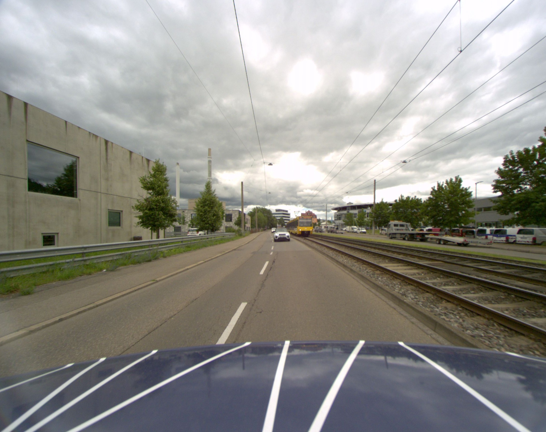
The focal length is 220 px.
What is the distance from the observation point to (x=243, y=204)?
51632 mm

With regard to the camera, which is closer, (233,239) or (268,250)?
(268,250)

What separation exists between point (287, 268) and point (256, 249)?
33.9 ft

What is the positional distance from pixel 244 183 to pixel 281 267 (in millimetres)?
44255

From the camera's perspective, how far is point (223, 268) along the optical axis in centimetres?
1028

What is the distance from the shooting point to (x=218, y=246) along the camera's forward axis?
21.0 meters

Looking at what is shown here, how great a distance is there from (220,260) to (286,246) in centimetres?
895

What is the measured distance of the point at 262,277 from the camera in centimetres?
770

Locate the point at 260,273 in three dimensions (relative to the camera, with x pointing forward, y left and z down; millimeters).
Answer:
(8436, 473, 2214)

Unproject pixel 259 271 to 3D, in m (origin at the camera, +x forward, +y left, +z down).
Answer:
(8.93, 0.57, 2.23)

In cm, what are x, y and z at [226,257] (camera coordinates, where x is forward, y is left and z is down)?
(1445, 301, 269)

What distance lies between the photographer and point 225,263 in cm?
1129

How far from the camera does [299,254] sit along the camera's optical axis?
1461 cm

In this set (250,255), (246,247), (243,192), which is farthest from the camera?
(243,192)

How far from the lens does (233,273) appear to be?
8.55 meters

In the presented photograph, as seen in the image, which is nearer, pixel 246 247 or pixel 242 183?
pixel 246 247

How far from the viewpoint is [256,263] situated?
1165 centimetres

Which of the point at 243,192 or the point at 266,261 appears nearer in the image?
the point at 266,261

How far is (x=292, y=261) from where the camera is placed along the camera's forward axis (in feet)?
35.7

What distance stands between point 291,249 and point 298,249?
62 cm

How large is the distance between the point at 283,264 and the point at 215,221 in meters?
18.5

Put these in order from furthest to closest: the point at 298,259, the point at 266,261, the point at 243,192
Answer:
the point at 243,192, the point at 298,259, the point at 266,261

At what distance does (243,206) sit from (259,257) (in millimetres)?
38602
